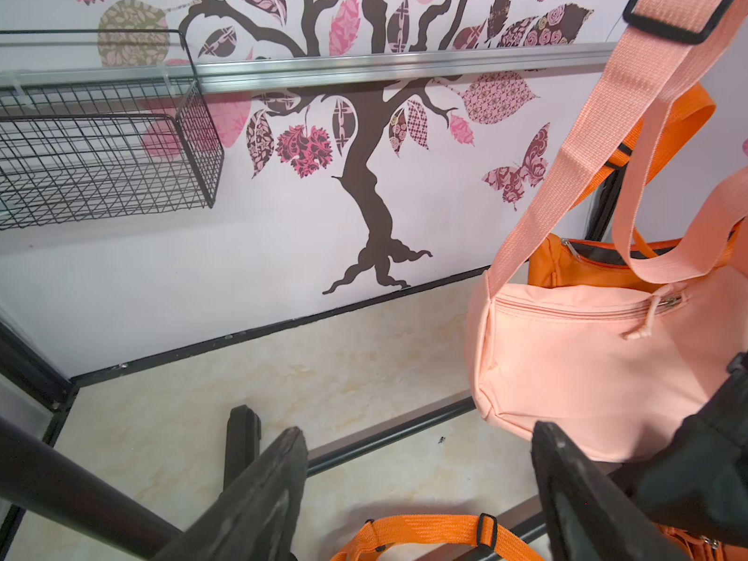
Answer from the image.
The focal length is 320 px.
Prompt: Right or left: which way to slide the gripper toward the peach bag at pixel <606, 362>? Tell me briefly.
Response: Right!

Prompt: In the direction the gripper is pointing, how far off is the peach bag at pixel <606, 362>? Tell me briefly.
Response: About 16.0cm, forward only.

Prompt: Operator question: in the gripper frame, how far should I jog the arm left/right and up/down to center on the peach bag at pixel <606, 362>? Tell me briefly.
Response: The gripper should go 17.8cm to the right and 11.6cm down.

